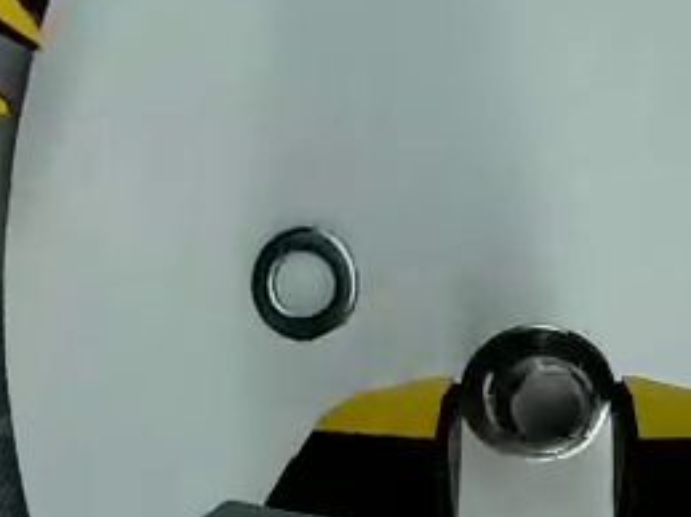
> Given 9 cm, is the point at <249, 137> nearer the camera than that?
nope
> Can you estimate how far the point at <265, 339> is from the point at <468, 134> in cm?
9.7
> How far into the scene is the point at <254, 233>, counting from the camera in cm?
19.3
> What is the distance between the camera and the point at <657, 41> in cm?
17.3
